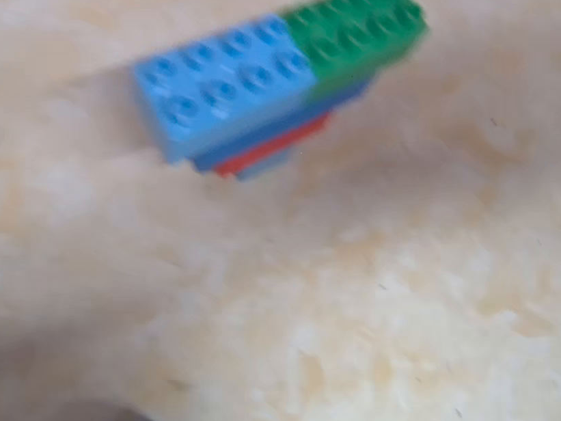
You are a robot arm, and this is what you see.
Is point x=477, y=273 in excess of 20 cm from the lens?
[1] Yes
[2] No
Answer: 1
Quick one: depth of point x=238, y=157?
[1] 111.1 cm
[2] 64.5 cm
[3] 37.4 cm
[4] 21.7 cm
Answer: 4
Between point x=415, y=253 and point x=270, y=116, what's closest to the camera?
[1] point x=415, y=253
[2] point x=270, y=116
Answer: 2
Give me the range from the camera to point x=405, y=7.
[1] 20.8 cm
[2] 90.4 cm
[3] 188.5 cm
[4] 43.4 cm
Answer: 1
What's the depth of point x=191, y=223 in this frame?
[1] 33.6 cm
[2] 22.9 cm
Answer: 2
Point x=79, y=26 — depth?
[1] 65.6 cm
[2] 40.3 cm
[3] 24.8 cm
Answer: 3
